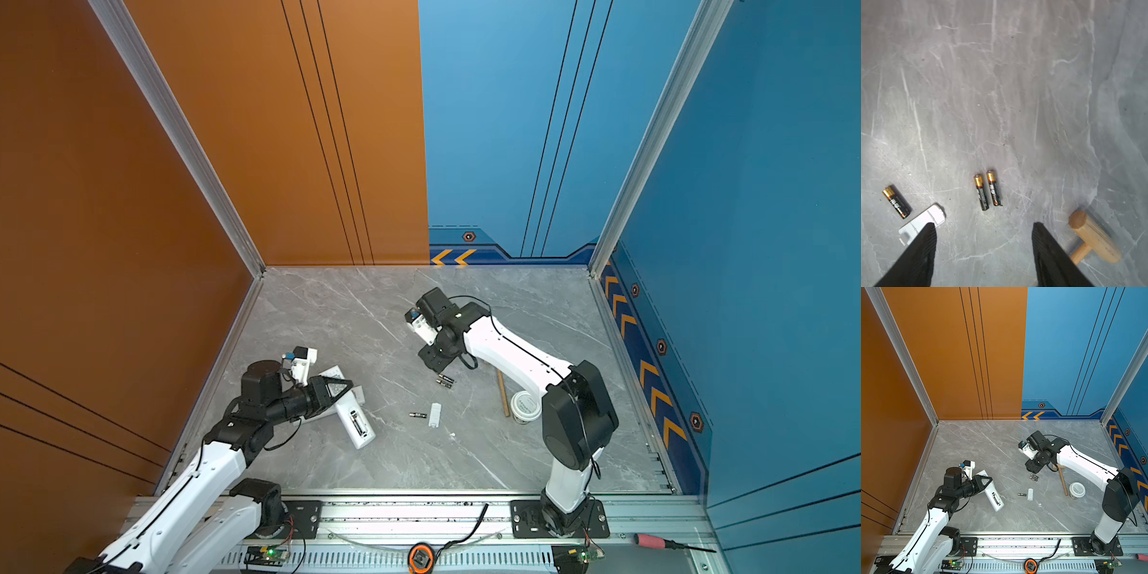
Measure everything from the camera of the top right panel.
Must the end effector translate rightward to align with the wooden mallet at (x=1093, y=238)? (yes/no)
yes
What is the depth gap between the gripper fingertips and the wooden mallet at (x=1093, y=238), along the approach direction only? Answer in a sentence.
It's 0.07 metres.
